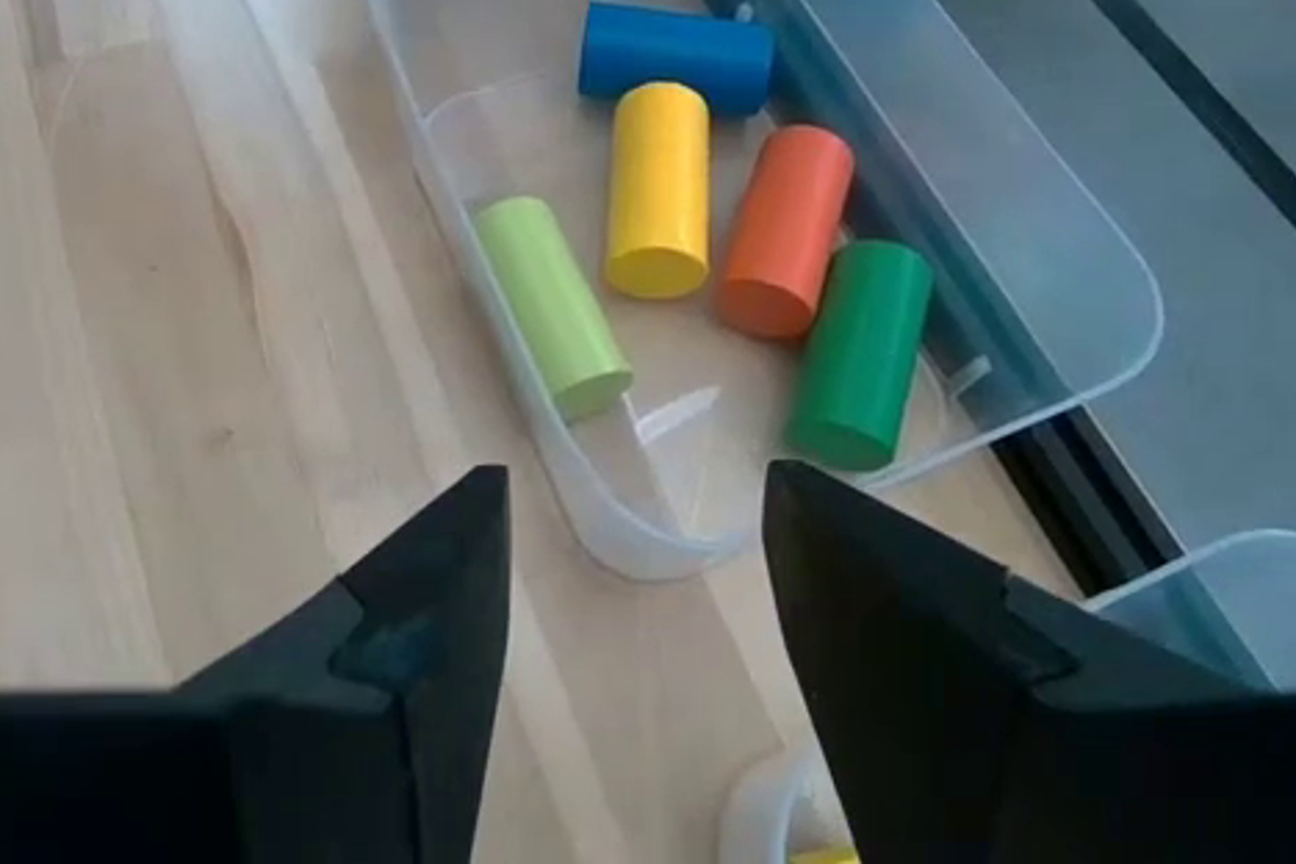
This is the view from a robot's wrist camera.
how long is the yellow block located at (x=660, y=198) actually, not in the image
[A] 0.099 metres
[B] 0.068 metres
[B]

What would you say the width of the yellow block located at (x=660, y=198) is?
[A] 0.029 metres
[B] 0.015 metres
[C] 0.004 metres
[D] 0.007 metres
[A]

